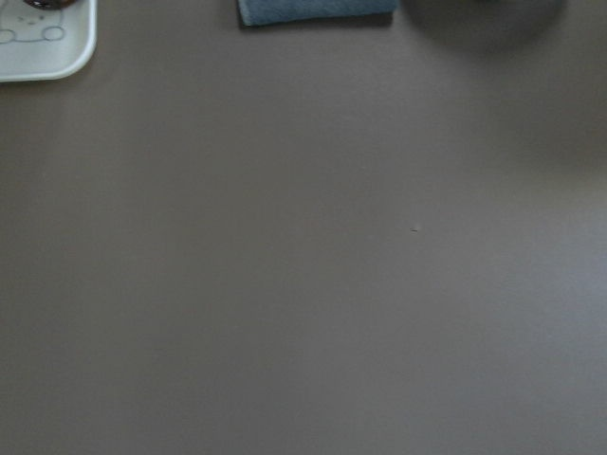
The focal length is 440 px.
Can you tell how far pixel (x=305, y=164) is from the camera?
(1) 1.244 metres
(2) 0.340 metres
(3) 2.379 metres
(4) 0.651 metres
(2) 0.340 metres
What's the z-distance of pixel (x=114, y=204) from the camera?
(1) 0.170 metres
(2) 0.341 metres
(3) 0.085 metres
(2) 0.341 metres
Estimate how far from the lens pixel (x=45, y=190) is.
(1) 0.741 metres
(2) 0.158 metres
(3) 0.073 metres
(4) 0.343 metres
(4) 0.343 metres
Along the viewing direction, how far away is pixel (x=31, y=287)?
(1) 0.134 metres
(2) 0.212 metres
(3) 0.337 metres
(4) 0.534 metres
(3) 0.337 metres
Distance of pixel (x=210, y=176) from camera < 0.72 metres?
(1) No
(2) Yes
(2) Yes
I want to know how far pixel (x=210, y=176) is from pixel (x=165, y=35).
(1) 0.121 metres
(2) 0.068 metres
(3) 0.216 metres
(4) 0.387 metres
(1) 0.121 metres
